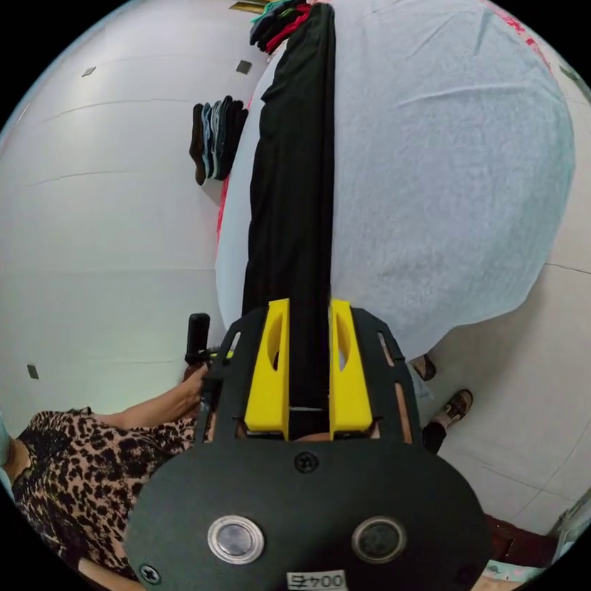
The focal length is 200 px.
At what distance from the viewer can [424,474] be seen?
0.03 metres

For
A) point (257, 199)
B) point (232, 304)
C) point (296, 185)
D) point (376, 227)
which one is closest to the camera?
point (376, 227)

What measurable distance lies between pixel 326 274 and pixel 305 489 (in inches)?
7.95

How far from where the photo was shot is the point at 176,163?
1.02 metres

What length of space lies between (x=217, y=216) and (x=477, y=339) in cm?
168.1

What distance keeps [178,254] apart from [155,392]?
1.01 m

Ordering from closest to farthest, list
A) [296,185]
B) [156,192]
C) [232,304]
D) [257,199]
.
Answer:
[296,185] → [257,199] → [232,304] → [156,192]

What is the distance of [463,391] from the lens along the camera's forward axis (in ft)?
2.46

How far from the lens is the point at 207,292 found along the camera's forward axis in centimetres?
127.7

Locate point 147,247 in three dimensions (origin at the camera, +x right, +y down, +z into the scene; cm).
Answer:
(-93.8, -32.4, 105.6)

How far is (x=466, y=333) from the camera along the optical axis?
0.78 m

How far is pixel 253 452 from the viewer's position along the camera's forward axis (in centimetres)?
4.4

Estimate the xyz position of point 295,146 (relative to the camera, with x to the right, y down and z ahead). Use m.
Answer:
(-0.004, -0.236, 0.269)

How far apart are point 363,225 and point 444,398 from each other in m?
1.23

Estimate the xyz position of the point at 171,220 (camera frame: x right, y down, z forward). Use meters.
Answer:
(-0.793, -0.486, 1.094)

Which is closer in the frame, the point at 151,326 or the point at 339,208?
the point at 339,208

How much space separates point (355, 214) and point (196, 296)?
129.6cm

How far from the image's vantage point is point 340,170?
19.7cm

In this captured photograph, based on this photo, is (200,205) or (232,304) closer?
(232,304)

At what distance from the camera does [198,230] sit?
1180 mm

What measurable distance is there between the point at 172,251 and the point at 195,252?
15.6cm

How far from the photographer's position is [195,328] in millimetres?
581

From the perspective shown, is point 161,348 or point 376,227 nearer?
point 376,227
